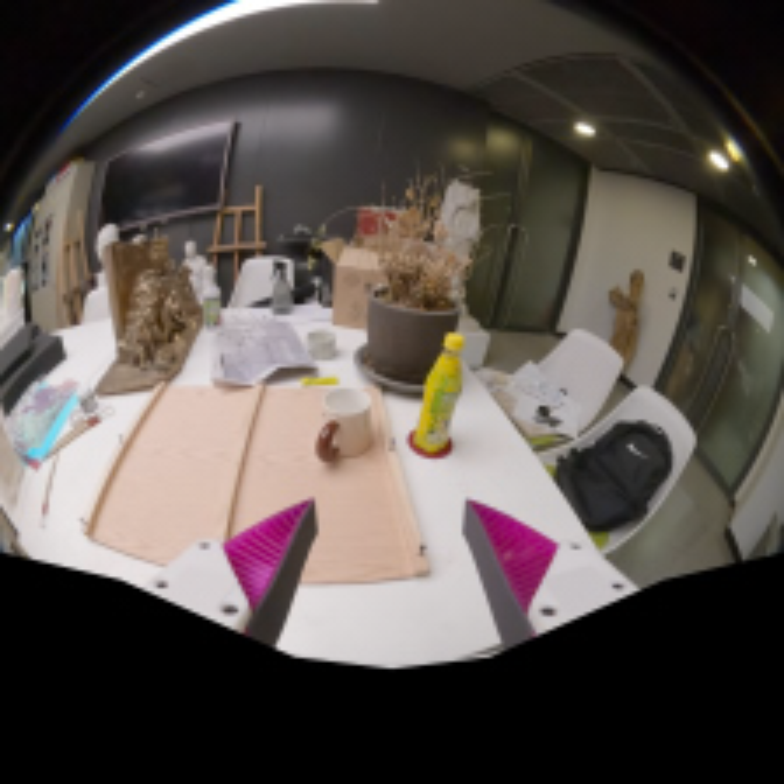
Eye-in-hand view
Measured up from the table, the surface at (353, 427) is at 6.9 cm.
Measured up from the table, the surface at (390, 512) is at 0.0 cm.
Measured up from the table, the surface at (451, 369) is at 18.1 cm.
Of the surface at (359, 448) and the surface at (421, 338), the surface at (421, 338) is higher.
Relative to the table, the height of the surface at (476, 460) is 0.0 cm.
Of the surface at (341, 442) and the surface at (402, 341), the surface at (402, 341) is higher.
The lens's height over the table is 40.1 cm.
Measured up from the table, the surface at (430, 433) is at 5.3 cm.
